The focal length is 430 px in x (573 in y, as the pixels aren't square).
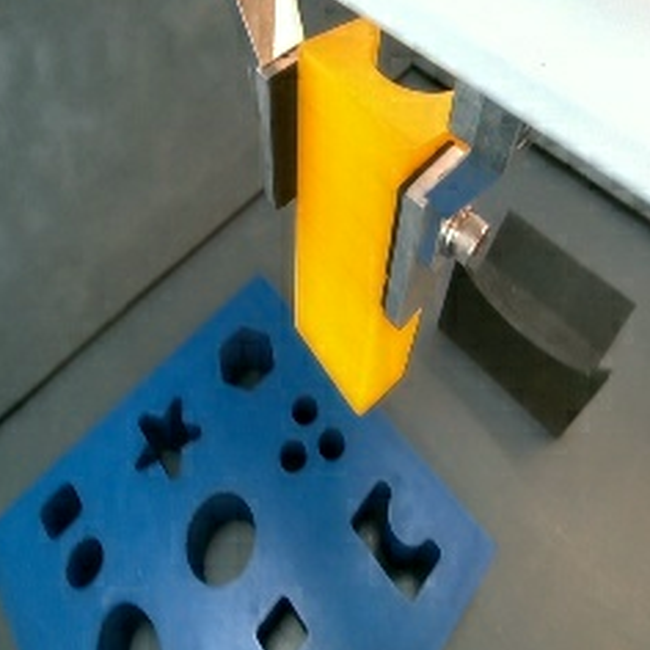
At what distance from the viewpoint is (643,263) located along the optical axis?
426mm

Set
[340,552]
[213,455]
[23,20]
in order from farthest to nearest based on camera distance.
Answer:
[23,20]
[213,455]
[340,552]

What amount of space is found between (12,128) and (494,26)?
396 mm

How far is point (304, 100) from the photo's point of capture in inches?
5.46

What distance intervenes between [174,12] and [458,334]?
1.128 ft

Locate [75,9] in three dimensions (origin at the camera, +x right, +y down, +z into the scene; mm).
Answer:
(-211, -201, 358)

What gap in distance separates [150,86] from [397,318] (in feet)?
1.157

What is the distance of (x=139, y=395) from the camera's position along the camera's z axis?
0.305m

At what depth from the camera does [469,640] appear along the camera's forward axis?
0.285m

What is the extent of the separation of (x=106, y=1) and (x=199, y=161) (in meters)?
0.125

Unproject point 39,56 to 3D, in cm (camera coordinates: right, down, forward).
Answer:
(-23.4, -16.6, 34.6)

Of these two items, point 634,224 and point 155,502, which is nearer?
point 155,502

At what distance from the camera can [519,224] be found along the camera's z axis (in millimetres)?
400

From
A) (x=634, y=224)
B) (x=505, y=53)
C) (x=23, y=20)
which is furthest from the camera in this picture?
(x=634, y=224)

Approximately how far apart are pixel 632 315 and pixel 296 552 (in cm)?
34.8

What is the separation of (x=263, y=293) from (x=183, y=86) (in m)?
0.185

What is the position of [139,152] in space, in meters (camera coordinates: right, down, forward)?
(-0.170, -0.118, 0.390)

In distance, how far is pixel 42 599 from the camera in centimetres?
24.8

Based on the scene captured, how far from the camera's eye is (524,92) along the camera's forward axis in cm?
6.8

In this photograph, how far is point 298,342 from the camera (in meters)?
0.325

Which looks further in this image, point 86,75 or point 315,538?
point 86,75

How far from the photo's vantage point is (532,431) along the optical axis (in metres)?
0.350

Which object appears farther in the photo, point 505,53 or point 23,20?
point 23,20
